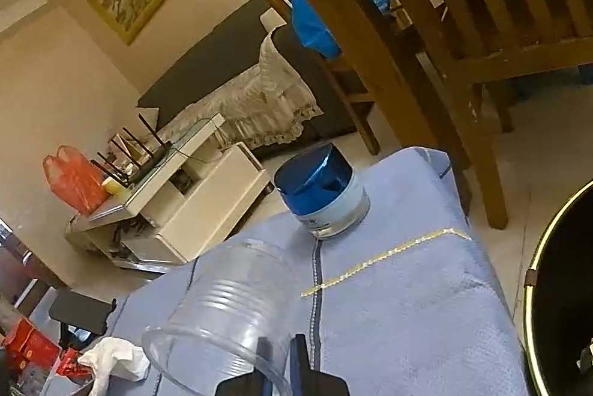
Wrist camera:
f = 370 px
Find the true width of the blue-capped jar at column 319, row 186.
~5.9 centimeters
